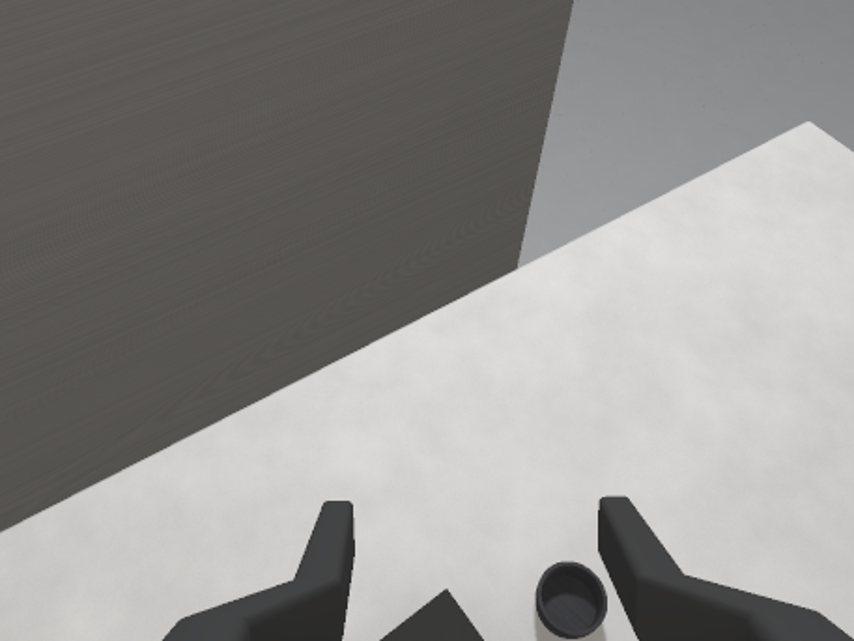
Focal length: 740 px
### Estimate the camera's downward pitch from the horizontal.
56°

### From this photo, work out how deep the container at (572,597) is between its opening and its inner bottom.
1.4 centimeters

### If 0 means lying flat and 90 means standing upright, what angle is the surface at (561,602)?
0°

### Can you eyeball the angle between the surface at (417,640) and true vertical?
90°

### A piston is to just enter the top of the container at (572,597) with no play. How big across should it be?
3.0 centimeters

